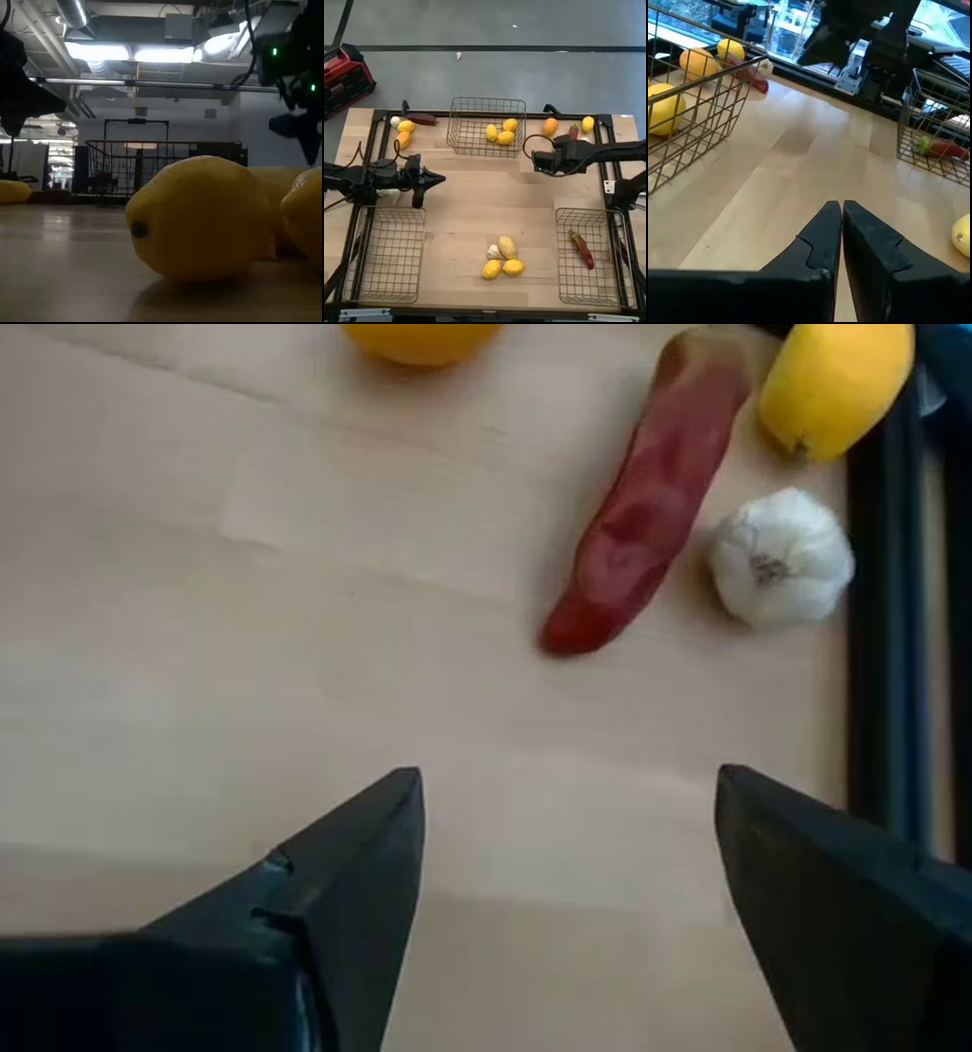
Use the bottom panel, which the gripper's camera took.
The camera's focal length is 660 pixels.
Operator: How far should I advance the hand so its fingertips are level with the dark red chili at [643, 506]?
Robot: 0.133 m.
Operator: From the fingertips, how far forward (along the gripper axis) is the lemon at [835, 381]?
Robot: 0.177 m.
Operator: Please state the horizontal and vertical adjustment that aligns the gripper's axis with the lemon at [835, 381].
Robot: Right by 0.113 m, then up by 0.077 m.
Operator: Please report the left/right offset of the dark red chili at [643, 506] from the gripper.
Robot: Right by 0.035 m.
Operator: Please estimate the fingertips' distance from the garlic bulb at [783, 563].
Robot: 0.161 m.
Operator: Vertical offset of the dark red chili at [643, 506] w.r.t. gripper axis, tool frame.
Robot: Up by 0.035 m.
